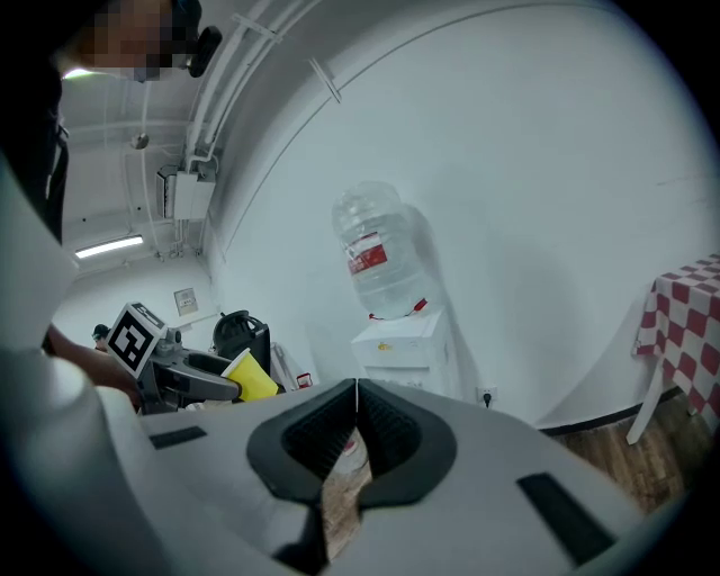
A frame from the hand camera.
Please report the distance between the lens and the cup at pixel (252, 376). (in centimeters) Approx. 20.6 centimeters.
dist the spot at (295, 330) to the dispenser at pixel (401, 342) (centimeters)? Approx. 104.1 centimeters.
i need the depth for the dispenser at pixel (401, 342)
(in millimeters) Approx. 463 millimeters.
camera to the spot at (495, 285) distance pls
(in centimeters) Approx. 51.3 centimeters.
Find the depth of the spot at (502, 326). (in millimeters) Approx. 524 millimeters.
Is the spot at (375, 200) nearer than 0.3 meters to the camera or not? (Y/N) N.
